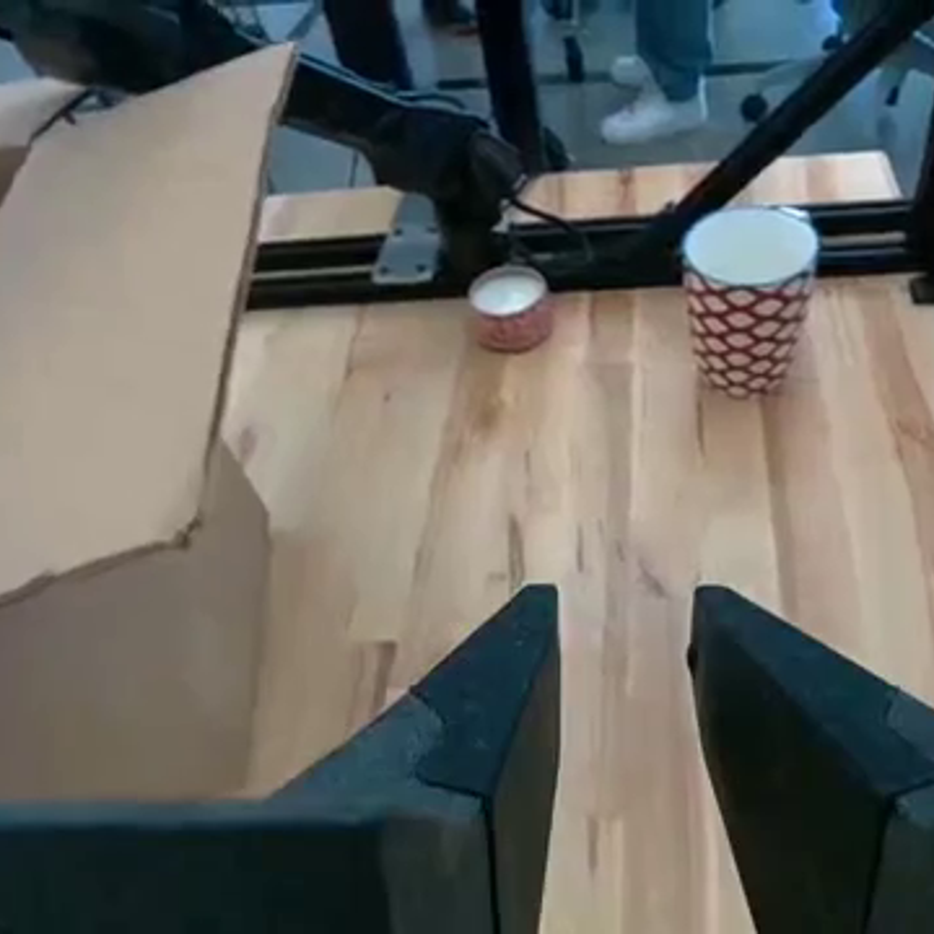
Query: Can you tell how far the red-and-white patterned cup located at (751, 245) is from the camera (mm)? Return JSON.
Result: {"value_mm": 544}
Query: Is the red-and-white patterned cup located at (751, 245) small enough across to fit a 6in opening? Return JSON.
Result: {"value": true}
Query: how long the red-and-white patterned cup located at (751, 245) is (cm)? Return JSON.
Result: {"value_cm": 12.5}
